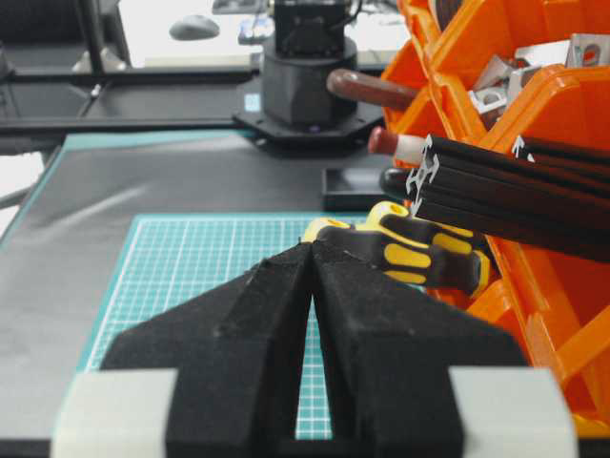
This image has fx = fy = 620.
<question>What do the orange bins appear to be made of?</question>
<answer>Plastic</answer>
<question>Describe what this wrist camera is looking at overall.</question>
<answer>The camera looks over a grey work surface with a green gridded mat on it, and dark gripper fingers reach in from the bottom. On the right, an orange rack of bins holds metal parts, handled tools and black slotted bars. A black robot base or similar machine stands at the back of the table.</answer>
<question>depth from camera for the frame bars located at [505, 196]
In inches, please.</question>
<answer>7.5</answer>
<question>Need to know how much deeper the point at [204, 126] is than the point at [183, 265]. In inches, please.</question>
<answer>7.9</answer>
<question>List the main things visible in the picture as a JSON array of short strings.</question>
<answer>["green gridded mat", "grey work surface", "orange storage bins", "black slotted bars", "black and yellow tool handles", "silver metal parts", "black machine base", "gripper fingers"]</answer>
